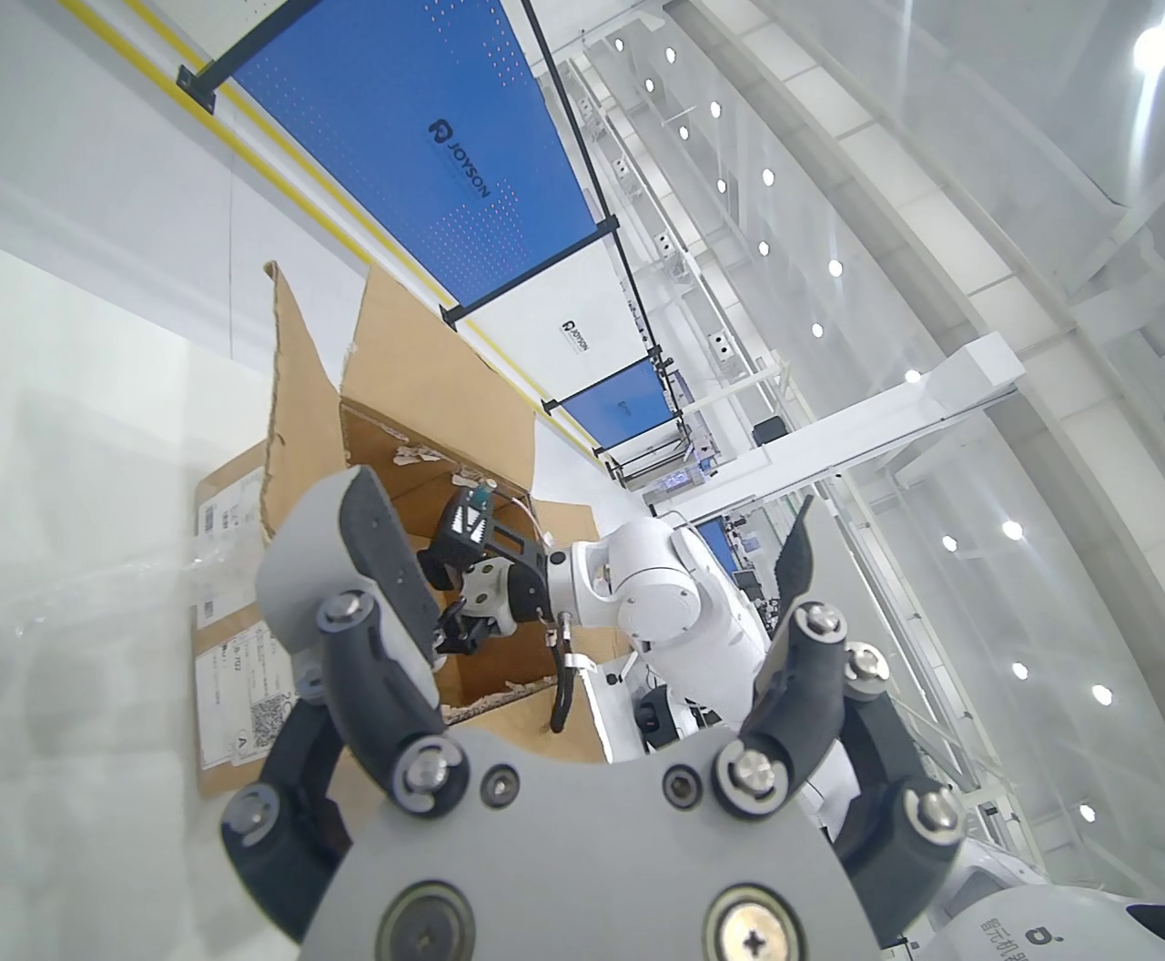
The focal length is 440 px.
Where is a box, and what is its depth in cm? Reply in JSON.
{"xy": [419, 409], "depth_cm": 39.2}
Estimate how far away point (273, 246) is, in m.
1.453
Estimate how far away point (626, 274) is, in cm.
278.9
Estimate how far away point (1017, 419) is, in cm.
559.6
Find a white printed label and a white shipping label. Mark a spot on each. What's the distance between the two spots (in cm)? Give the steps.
White printed label: at (228, 519), depth ≈ 31.6 cm
White shipping label: at (244, 685), depth ≈ 27.3 cm
Offset across the image ≈ 11.5 cm
Depth offset = 31.6 - 27.3 = 4.3 cm
Total distance = sqrt(offset across the image^2 + depth offset^2) = sqrt(11.5^2 + 4.3^2) = 12.3 cm
